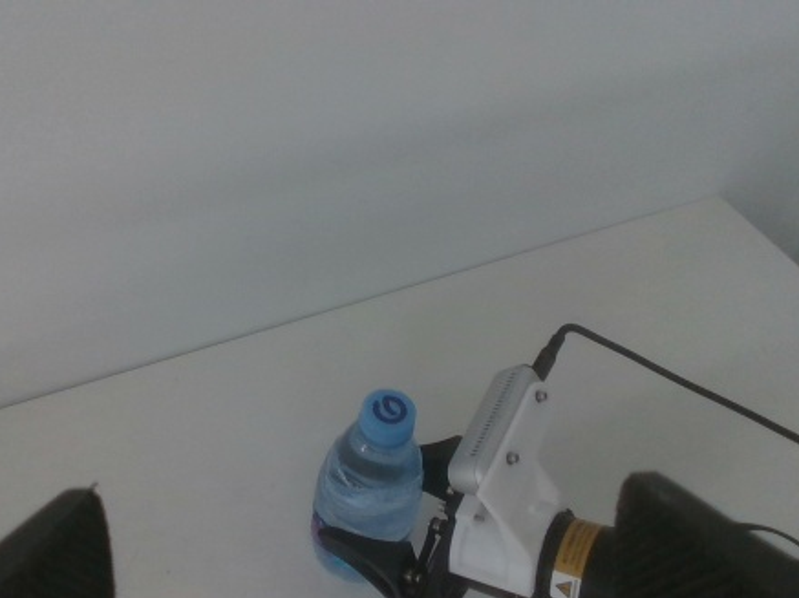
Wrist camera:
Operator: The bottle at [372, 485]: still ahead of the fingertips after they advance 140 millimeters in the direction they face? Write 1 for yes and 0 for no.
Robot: 1
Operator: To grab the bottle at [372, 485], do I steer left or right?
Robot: Right.
